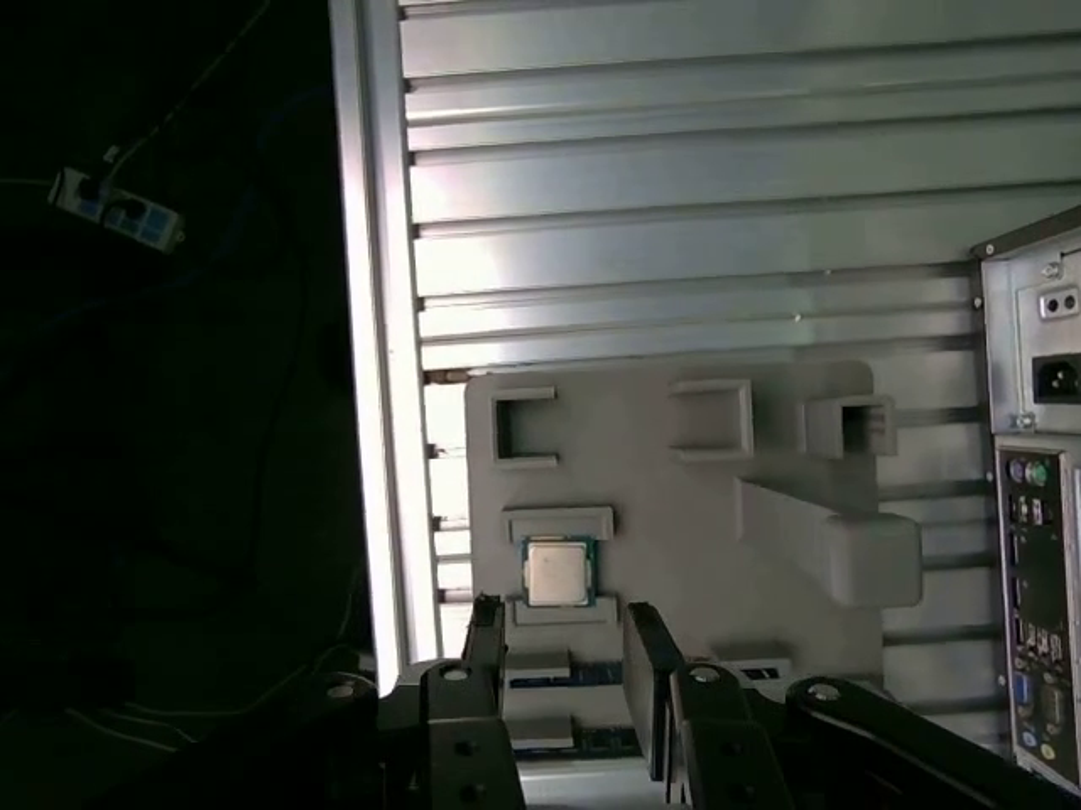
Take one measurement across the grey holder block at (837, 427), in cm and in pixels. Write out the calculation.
Real size ≈ 4.6 cm
Opposite edges: (801, 430), (896, 423)
Apparent size = √((896 − 801)² + (430 − 423)²) = 95 px
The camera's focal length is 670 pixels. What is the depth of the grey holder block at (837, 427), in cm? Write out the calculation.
Distance from the camera = focal length × real size ÷ apparent size = 670 × 4.6 ÷ 95 = 32.4 cm
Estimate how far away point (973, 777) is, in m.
0.083
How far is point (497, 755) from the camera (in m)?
0.087
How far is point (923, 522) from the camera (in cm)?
36.1
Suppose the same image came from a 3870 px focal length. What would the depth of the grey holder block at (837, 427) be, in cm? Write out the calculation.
Distance from the camera = focal length × real size ÷ apparent size = 3870 × 4.6 ÷ 95 = 187.4 cm
